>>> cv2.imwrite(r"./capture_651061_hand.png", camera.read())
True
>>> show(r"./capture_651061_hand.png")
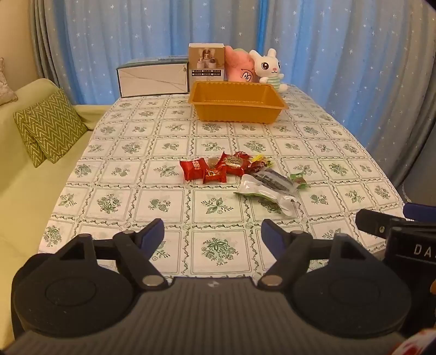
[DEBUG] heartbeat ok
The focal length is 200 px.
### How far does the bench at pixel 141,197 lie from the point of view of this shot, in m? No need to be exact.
Approximately 0.36 m

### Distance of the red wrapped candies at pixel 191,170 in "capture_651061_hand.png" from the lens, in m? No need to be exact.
Approximately 0.38 m

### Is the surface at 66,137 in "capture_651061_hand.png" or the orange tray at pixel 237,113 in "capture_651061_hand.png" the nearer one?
The orange tray at pixel 237,113 in "capture_651061_hand.png"

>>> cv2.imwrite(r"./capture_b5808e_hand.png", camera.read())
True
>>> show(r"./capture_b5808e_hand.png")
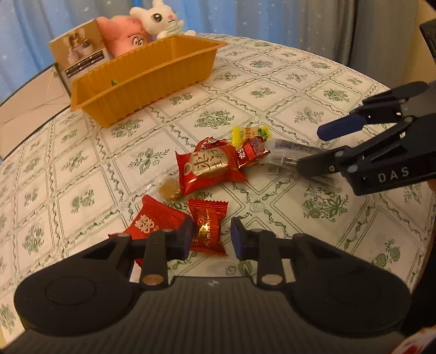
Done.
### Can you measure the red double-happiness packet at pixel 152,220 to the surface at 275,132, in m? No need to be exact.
Approximately 0.18 m

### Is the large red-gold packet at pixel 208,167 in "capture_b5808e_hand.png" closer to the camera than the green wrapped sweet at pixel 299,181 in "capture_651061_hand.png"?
Yes

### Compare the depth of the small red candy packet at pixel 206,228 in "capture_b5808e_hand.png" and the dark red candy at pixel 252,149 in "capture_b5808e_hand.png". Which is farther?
The dark red candy

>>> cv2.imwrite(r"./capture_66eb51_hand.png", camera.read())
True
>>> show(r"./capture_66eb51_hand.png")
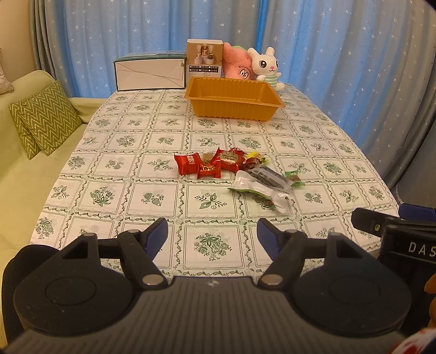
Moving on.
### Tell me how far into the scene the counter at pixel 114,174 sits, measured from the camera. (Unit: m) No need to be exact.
Approximately 0.38 m

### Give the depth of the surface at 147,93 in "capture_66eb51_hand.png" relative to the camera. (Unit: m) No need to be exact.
Approximately 0.68 m

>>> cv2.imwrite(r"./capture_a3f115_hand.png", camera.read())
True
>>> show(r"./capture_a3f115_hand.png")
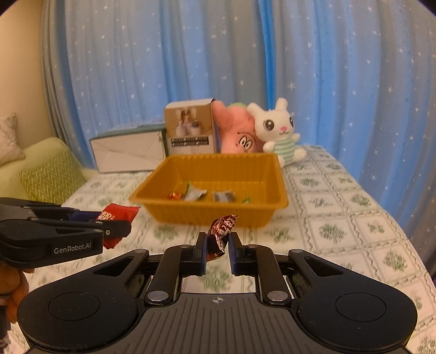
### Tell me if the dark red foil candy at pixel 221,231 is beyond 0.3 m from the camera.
No

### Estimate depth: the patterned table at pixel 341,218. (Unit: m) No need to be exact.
Approximately 0.34 m

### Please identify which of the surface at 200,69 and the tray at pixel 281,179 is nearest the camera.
The tray at pixel 281,179

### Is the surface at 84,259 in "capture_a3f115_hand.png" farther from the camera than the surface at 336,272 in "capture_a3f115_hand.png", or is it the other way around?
The surface at 84,259 in "capture_a3f115_hand.png"

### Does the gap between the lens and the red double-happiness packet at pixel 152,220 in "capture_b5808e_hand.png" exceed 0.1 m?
Yes

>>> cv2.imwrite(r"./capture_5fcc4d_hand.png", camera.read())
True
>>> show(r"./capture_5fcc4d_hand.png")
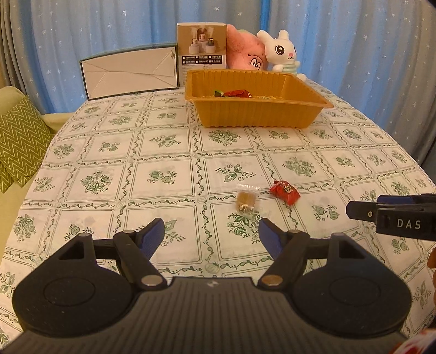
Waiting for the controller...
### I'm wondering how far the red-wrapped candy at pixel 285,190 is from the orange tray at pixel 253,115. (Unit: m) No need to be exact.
Approximately 0.16 m

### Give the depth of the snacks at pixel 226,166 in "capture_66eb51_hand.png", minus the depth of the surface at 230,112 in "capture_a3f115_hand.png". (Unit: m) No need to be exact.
-0.14 m

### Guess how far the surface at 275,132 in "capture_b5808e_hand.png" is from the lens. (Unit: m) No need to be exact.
Approximately 0.24 m

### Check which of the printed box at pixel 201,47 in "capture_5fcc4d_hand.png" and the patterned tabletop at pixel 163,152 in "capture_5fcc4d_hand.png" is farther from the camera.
The printed box

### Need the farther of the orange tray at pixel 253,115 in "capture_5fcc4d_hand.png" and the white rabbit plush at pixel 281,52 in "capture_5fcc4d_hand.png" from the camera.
The white rabbit plush

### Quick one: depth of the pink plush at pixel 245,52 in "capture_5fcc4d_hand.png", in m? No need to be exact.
Approximately 0.51 m

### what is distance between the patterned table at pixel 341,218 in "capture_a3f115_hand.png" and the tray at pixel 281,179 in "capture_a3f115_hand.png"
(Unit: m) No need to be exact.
Approximately 0.15 m

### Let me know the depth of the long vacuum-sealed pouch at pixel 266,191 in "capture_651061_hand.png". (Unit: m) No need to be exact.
Approximately 0.35 m

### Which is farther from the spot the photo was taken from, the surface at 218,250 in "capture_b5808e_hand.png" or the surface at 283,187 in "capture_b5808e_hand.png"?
The surface at 283,187 in "capture_b5808e_hand.png"

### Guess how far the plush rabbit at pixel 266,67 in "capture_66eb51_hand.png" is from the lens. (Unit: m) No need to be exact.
Approximately 0.68 m

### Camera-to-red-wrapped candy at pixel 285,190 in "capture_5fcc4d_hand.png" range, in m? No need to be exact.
Approximately 0.24 m

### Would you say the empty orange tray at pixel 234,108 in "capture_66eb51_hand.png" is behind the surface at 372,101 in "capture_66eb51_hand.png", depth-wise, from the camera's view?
No

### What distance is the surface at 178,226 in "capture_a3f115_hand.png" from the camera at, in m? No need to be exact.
Approximately 0.38 m

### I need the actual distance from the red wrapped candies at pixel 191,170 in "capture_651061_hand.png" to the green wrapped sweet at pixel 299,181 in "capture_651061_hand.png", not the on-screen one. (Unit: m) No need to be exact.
Approximately 0.22 m

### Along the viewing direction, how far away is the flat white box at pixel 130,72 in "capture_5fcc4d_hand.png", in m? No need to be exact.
Approximately 0.46 m

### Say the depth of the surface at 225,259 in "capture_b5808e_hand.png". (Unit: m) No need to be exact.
Approximately 0.16 m

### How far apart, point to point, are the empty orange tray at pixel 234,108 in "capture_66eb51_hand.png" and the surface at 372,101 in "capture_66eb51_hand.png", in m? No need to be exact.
Approximately 0.99 m

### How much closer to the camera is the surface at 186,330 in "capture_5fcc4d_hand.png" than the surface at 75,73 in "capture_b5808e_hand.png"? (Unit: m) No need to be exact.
0.34 m

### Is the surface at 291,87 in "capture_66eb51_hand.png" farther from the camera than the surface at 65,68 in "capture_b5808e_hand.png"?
Yes

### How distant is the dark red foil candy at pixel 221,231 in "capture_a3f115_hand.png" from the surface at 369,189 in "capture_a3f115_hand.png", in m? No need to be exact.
Approximately 0.88 m

